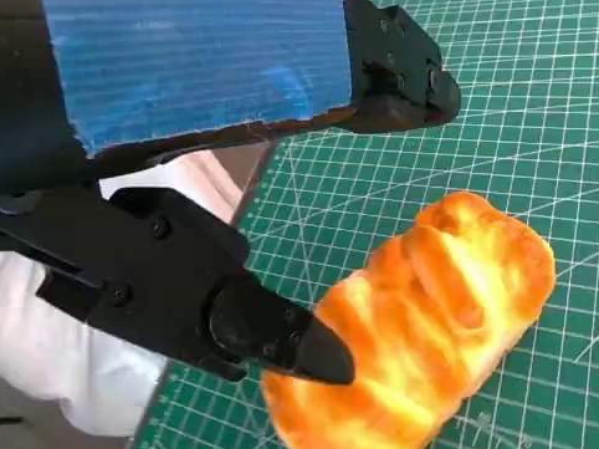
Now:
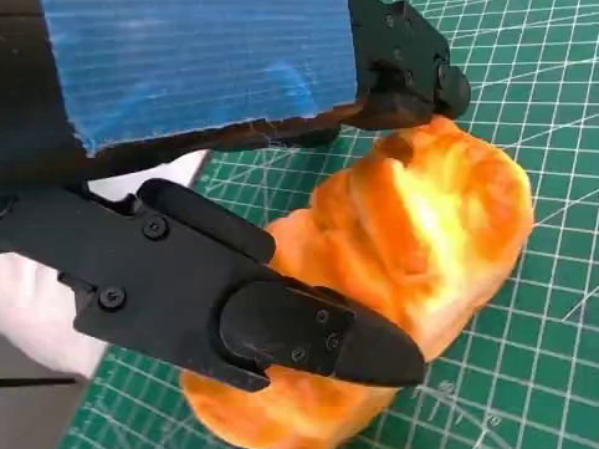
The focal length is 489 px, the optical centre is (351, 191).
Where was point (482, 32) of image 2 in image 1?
[490, 113]
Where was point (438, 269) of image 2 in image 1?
[489, 324]
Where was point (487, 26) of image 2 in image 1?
[494, 108]
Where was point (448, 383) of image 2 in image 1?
[485, 414]
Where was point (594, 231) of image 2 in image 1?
[595, 288]
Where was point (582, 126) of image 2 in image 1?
[579, 200]
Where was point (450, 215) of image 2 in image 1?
[497, 282]
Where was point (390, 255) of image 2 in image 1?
[450, 313]
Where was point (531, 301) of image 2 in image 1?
[548, 345]
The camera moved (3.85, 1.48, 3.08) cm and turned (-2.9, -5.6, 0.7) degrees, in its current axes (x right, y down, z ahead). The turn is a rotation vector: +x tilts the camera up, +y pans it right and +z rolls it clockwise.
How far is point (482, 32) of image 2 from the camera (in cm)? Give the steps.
Match in image 1: (490, 113)
Lens distortion: small
With the camera's turn undone = (490, 113) rotated by (2.9, 5.6, -0.7) degrees = (544, 82)
Parallax in x = 544 - 482 = 62 px
Pixels from centre = 544 - 351 = 193 px
Depth = (focal length · move right - pixels from centre · move ahead) / parallax = (489 · 3.85 - 193 · 3.08) / 62 = (1882.65 - 594.44) / 62 = 1288.21 / 62 = 20.8 cm
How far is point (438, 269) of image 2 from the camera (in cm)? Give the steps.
Match in image 1: (489, 324)
Lens distortion: small
With the camera's turn undone = (489, 324) rotated by (2.9, 5.6, -0.7) degrees = (542, 300)
Parallax in x = 542 - 438 = 104 px
Pixels from centre = 542 - 351 = 191 px
Depth = (focal length · move right - pixels from centre · move ahead) / parallax = (489 · 3.85 - 191 · 3.08) / 104 = (1882.65 - 588.28) / 104 = 1294.37 / 104 = 12.4 cm
